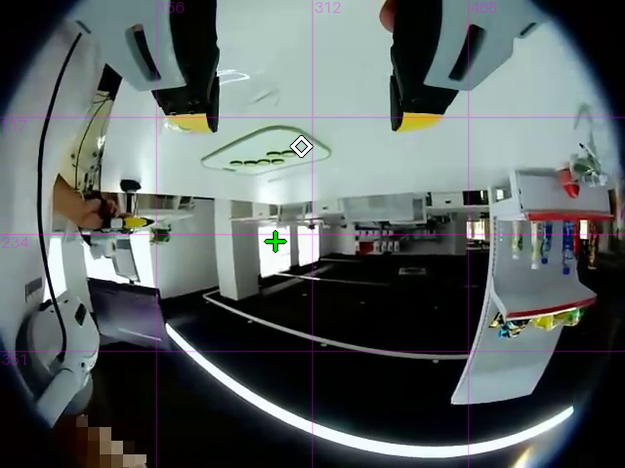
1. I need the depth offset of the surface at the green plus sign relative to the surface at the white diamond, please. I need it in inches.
215.2
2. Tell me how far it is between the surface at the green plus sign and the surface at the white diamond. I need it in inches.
218.6
